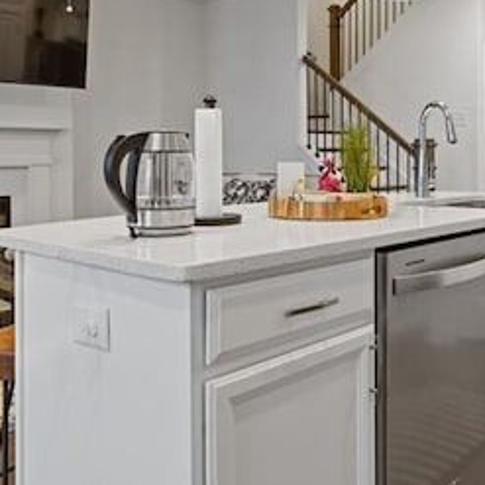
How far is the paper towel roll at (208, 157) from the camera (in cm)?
181.5
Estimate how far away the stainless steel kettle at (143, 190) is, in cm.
154.5
